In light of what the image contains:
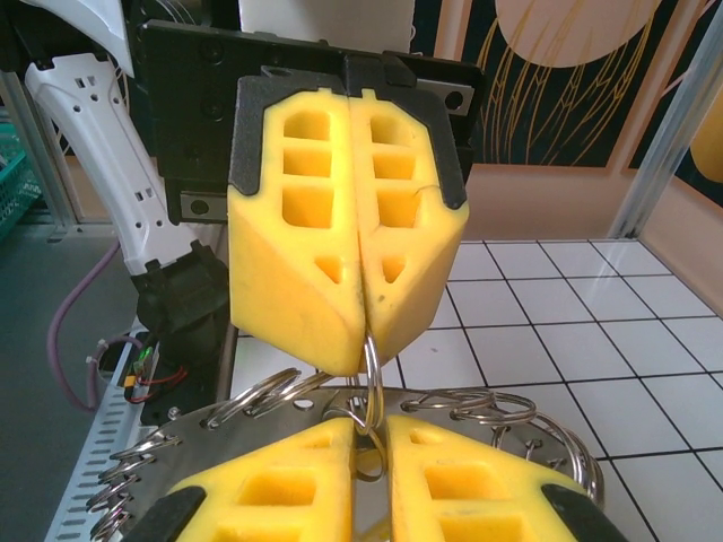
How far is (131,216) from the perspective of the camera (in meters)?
0.41

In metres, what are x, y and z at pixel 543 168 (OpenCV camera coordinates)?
(0.324, -0.190, 0.788)

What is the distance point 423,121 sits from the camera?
0.361ft

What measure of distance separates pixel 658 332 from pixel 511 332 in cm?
21.7

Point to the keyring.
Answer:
(259, 392)

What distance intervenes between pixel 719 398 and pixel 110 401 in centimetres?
71.2

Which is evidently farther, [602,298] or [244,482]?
[602,298]

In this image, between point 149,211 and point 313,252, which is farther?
point 149,211

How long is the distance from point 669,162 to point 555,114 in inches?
9.34

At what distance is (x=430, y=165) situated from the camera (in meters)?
0.10

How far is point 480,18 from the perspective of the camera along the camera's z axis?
63.1 centimetres

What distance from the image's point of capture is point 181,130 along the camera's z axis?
5.04 inches

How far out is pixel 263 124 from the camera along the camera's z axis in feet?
0.32

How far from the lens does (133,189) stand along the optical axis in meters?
0.41

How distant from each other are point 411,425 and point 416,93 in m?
0.08

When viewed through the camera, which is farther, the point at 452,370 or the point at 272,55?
the point at 452,370

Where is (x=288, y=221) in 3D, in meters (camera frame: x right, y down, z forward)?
(-0.015, -0.011, 0.093)

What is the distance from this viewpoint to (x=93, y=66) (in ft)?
1.26
